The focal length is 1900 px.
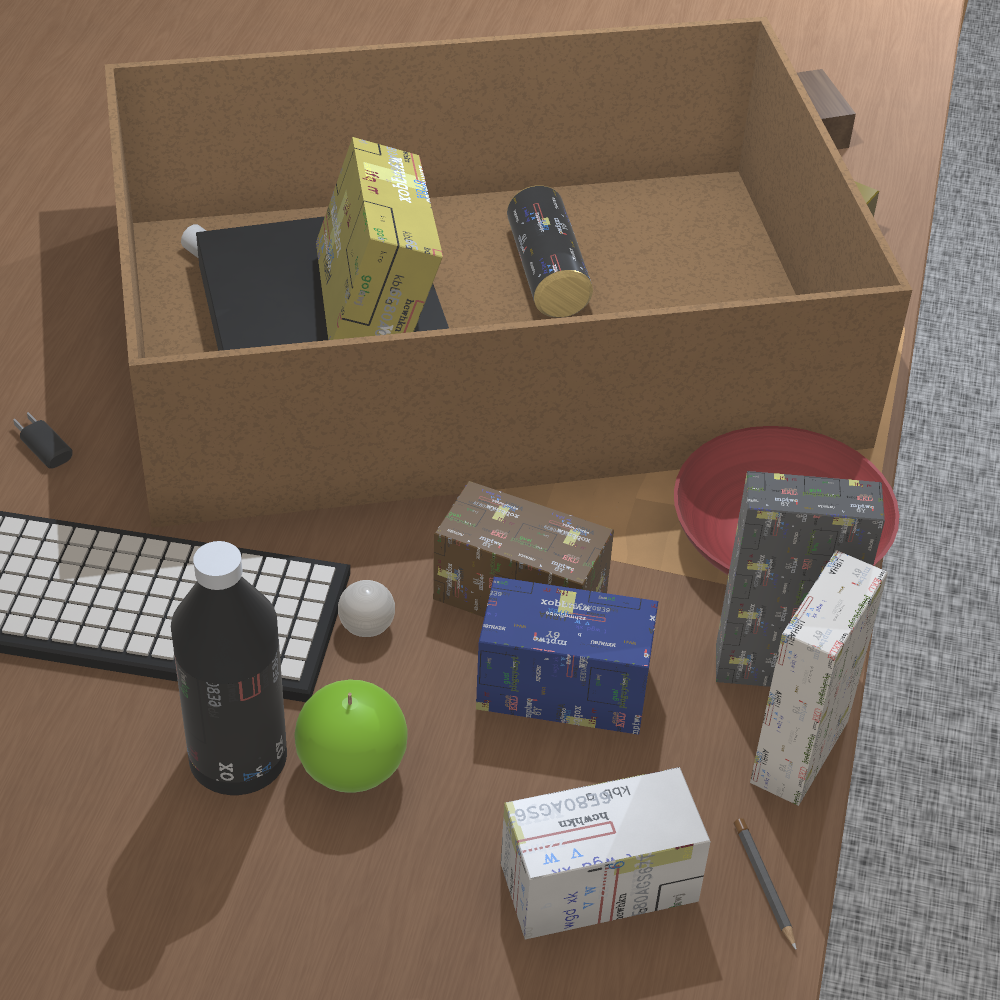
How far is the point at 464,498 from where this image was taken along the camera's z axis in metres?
1.428

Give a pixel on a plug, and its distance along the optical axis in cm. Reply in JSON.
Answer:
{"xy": [44, 442], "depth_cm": 153.8}

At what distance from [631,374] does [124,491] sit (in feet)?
1.369

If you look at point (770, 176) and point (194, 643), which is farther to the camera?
point (770, 176)

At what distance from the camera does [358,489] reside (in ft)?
4.955

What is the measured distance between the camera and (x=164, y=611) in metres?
1.414

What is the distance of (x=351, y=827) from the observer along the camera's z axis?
1.305 m

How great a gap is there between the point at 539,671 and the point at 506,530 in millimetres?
122

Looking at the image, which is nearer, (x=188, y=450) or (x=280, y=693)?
(x=280, y=693)

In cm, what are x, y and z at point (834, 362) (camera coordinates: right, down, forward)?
(26.6, -11.0, 151.0)

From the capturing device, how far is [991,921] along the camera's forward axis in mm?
2056

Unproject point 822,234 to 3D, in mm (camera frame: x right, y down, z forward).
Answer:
(279, -229, 1637)

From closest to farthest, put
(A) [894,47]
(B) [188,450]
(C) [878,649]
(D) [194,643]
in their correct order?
(D) [194,643] → (B) [188,450] → (A) [894,47] → (C) [878,649]

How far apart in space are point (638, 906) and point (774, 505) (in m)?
0.282

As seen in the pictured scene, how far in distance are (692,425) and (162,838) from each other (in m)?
0.538

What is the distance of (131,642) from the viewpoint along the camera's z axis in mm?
1392

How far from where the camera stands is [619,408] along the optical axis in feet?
4.924

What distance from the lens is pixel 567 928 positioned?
125.2 centimetres
